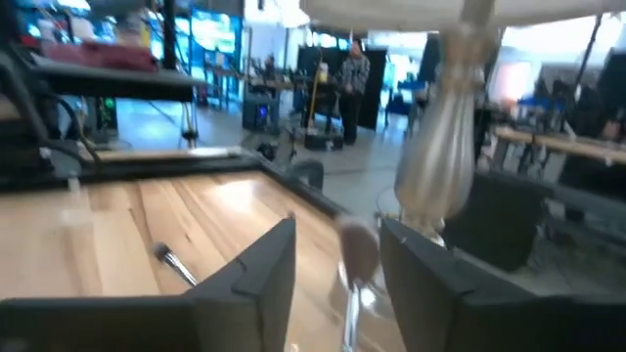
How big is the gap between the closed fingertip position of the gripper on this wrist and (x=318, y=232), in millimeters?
330

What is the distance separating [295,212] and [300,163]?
137 mm

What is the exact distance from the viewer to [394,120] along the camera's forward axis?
15.902 ft

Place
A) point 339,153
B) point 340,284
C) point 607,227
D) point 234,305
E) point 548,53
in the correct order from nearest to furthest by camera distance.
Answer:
point 234,305
point 340,284
point 607,227
point 548,53
point 339,153

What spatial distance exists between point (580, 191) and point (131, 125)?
4.368 metres

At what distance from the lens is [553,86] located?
8.935 ft

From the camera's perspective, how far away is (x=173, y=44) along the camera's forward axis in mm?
1173

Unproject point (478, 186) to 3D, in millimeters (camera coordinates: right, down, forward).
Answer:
(1100, 54, 2063)

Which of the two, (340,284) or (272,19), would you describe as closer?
(340,284)

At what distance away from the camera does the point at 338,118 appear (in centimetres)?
475.9

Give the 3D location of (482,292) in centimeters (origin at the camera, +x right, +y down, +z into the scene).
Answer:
(3.3, 2.2, 6.0)

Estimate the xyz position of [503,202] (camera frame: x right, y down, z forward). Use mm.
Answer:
(1199, 154, 1960)

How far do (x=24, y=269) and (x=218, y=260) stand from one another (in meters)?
0.171

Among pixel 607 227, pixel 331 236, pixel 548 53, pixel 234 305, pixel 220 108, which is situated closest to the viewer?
pixel 234 305

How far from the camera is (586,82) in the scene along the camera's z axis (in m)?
2.749

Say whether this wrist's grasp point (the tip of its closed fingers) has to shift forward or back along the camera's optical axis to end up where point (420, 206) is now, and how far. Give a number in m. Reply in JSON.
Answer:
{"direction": "forward", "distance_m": 0.140}

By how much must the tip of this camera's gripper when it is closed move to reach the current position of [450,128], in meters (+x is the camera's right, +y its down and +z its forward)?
(0.092, -0.055, 0.123)

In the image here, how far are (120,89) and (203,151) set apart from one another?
11.79 inches

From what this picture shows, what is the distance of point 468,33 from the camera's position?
21.3cm

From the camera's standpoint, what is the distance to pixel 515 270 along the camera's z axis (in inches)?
75.35

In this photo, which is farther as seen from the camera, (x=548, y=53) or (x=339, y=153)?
(x=339, y=153)

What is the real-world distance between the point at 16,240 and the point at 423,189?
15.89 inches

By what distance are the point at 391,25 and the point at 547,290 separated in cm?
210.2

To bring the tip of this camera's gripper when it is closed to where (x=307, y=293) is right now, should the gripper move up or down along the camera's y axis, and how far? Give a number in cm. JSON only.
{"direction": "down", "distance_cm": 9.4}

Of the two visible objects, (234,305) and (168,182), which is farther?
(168,182)

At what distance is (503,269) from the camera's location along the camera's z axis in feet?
6.374

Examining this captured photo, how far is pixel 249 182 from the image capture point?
58.0 centimetres
